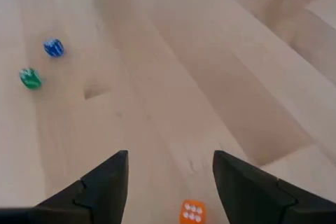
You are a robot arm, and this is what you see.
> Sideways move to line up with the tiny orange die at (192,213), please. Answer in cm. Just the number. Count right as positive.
1.4
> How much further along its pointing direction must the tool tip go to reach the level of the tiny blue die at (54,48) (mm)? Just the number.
150
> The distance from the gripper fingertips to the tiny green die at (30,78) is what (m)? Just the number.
0.174
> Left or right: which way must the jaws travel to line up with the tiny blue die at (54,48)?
left
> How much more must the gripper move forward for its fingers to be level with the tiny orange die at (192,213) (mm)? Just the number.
14
